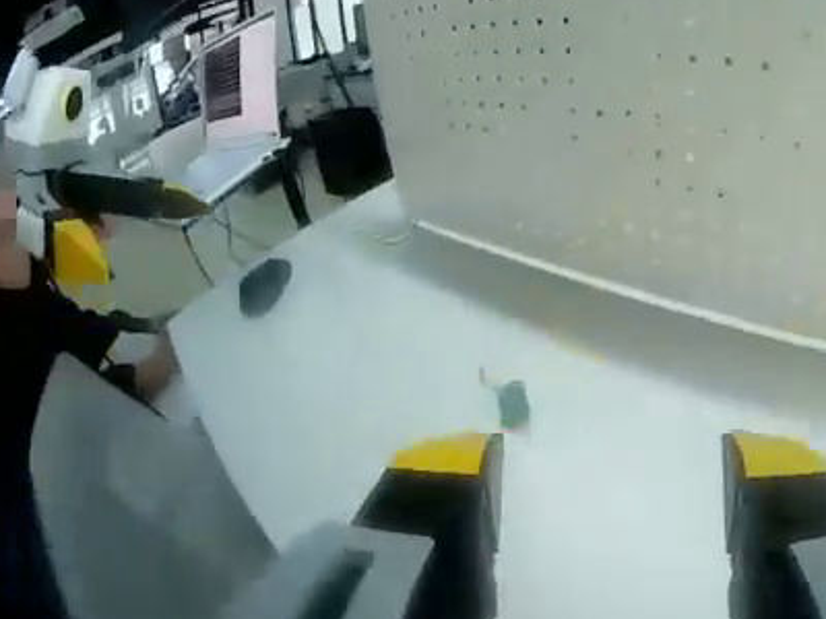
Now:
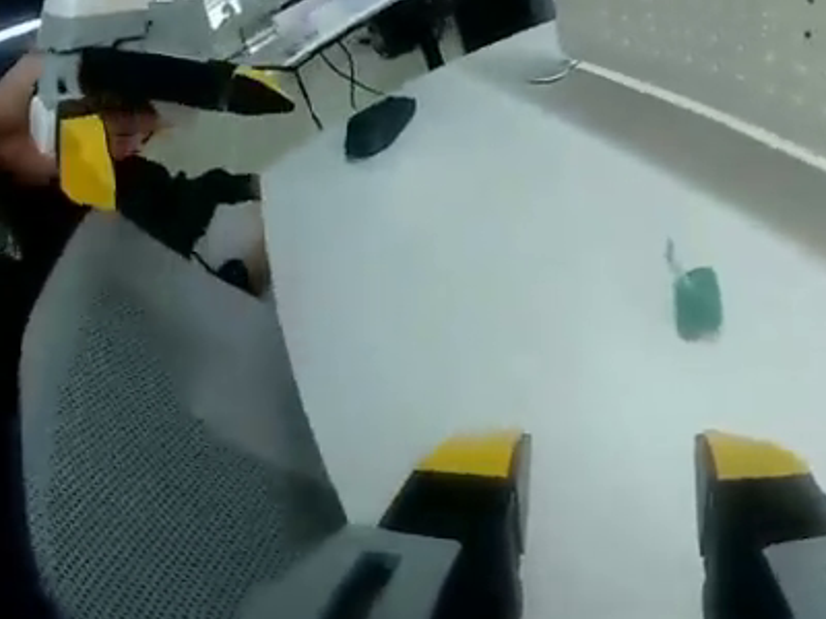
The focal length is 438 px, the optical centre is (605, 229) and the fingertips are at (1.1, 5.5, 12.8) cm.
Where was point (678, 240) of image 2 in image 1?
[488, 365]
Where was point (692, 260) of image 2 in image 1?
[507, 377]
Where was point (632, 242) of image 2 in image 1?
[464, 370]
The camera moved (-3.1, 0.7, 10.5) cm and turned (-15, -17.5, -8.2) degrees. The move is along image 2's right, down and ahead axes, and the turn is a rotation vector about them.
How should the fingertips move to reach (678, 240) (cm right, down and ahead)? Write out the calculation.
Match in image 1: (488, 365)
Lens distortion: too large to triangulate
Estimated depth ≈ 27.0 cm
Right of the camera = (x − centre x) × depth ÷ focal length = (678 − 605) × 27.0 ÷ 438 = 4.5 cm
Down from the camera = (y − centre y) × depth ÷ focal length = (240 − 229) × 27.0 ÷ 438 = 0.7 cm
From the fingertips = (right, down, depth) − fingertips = (4.5, 0.7, 27.0) − (1.1, 5.5, 12.8) = (3.4, -4.8, 14.2) cm
Would closing now pinch that exact spot? no
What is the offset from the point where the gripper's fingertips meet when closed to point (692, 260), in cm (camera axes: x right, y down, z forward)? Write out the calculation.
Match in image 1: (507, 377)
Lens distortion: too large to triangulate
Estimated depth ≈ 25.6 cm
Right of the camera = (x − centre x) × depth ÷ focal length = (692 − 605) × 25.6 ÷ 438 = 5.1 cm
Down from the camera = (y − centre y) × depth ÷ focal length = (260 − 229) × 25.6 ÷ 438 = 1.8 cm
From the fingertips = (right, down, depth) − fingertips = (5.1, 1.8, 25.6) − (1.1, 5.5, 12.8) = (4.0, -3.7, 12.8) cm
Would closing now pinch that exact spot? no
